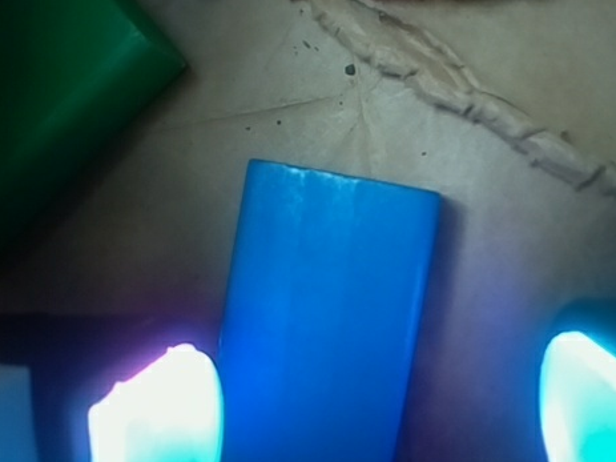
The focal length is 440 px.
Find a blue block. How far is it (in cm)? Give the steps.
Position in the image: (331, 253)
Edges: (222, 326), (411, 357)
Size in pixels = √((411 - 222)² + (357 - 326)²) = 192 px
Physical size ≈ 3.4 cm
Distance = focal length × physical size / size in pixels = 440 × 3.4 / 192 = 7.8 cm
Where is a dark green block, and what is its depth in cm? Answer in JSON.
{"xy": [63, 57], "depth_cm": 8.3}
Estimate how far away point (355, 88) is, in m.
0.09
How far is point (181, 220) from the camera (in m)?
0.10
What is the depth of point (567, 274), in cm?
8.6
